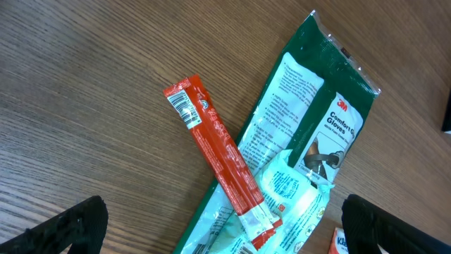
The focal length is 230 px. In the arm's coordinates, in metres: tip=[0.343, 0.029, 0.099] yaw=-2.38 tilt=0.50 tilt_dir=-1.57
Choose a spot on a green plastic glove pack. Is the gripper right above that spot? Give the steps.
Green plastic glove pack: at (307, 117)
Where the gripper would land: (179, 153)
Offset right in the picture ≈ 0.127 m
Offset up in the picture ≈ 0.032 m
Picture right, in the arm's axes = (cos(yaw), sin(yaw)) = (cos(-2.38), sin(-2.38)) = (-0.724, -0.690)
Picture up, in the arm's axes = (-sin(yaw), cos(yaw)) = (0.690, -0.724)
Move = offset right · picture right + offset up · picture up = 0.127 · (-0.724, -0.690) + 0.032 · (0.690, -0.724) = (-0.070, -0.111) m
Target = tip + move = (0.343, 0.029) + (-0.070, -0.111) = (0.273, -0.082) m
Distance to move = √((-0.070)² + (-0.111)²) = 0.131 m
Lined up (within 0.02 m)? 0.131 ≥ 0.02, so no
